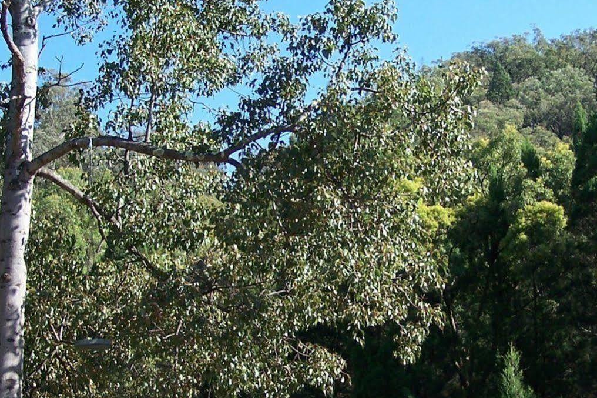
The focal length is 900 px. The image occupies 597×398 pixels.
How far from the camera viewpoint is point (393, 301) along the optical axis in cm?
766

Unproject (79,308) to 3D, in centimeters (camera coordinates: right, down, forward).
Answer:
(-223, 113, 925)

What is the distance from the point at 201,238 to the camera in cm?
786

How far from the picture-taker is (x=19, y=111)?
8.64 metres

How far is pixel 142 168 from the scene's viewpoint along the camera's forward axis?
8.69m

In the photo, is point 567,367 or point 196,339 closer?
point 196,339

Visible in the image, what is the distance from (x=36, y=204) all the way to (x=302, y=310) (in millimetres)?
6603

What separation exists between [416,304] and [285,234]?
1.36 metres

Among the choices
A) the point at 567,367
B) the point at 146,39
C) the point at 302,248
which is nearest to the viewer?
the point at 302,248

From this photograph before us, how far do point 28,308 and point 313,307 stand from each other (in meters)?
3.28

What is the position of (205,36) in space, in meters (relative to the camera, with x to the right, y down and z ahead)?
(-0.90, -1.57, 8.94)

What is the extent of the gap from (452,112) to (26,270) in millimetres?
4746

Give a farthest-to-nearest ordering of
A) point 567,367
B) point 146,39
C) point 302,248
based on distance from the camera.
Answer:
point 567,367
point 146,39
point 302,248

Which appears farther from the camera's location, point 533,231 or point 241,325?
point 533,231

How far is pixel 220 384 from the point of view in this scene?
26.2ft

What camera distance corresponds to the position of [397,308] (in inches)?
302

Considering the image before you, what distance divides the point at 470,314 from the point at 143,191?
2599 cm

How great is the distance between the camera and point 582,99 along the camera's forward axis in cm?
5812

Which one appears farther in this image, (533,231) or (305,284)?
(533,231)

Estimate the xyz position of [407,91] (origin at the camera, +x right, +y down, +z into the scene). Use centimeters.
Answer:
(88, -86, 723)

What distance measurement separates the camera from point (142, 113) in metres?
8.76

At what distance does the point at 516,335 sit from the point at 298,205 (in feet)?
84.0

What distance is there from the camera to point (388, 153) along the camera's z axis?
6.93 m
